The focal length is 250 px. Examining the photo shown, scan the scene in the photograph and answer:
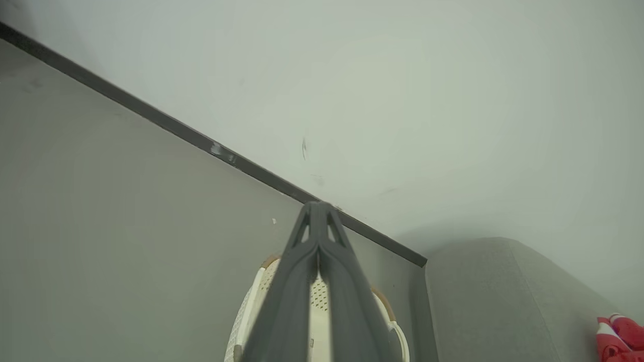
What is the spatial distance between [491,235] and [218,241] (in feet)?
2.385

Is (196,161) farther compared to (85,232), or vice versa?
(196,161)

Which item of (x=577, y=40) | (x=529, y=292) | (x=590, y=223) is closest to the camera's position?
(x=577, y=40)

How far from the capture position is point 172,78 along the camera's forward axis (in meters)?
0.569

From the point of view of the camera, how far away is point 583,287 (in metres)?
0.547

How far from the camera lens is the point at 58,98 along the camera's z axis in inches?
21.17

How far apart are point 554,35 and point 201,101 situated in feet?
2.351

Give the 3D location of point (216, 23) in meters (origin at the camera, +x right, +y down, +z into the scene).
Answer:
(-0.208, -0.312, 0.480)

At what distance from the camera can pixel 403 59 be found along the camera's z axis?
18.37 inches

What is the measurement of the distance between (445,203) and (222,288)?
22.45 inches

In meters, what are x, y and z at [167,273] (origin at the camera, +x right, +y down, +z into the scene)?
(-0.282, 0.169, 0.455)

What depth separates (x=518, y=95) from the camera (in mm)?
467

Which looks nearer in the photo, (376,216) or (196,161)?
(196,161)

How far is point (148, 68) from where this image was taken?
56.3 cm

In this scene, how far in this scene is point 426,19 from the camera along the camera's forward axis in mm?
420

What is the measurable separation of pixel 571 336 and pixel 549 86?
1.450 ft

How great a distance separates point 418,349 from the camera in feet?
2.026

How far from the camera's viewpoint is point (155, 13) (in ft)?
1.587

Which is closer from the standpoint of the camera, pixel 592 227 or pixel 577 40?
pixel 577 40

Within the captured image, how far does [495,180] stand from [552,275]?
8.92 inches

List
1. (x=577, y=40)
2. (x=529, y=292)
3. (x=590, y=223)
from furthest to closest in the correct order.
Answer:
(x=590, y=223) → (x=529, y=292) → (x=577, y=40)

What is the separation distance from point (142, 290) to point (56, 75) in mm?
587

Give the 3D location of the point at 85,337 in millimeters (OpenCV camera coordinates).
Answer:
(-342, 227, 345)
